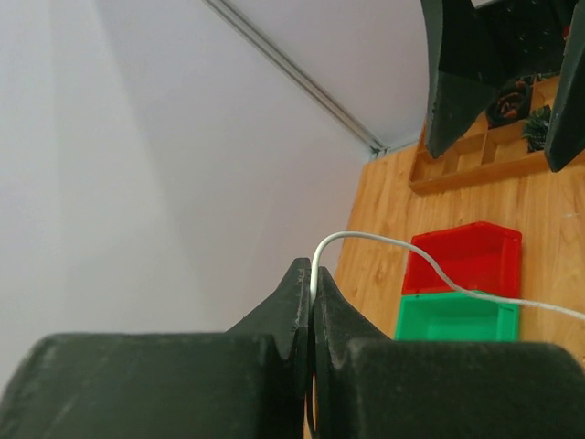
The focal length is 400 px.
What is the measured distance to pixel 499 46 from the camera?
0.231 m

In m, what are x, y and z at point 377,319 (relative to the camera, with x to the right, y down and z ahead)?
(0.176, 0.205, 0.798)

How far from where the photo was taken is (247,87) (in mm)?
927

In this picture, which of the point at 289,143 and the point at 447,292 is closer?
the point at 447,292

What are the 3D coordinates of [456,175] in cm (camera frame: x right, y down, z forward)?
(32.7, -8.8, 76.7)

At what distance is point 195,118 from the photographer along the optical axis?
2.729ft

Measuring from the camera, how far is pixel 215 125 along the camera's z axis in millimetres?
857

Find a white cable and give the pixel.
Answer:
[503,299]

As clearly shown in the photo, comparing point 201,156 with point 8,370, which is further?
point 201,156

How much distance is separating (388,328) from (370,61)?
60.9 cm

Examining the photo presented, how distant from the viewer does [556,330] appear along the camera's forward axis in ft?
1.744

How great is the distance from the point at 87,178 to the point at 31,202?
0.296ft

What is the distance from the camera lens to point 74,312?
636 millimetres

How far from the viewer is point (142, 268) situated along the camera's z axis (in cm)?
71.0

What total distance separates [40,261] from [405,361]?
711 millimetres

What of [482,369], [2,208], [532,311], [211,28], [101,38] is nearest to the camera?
[482,369]

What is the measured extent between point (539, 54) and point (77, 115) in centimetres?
70.3

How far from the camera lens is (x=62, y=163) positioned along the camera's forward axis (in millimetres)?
666
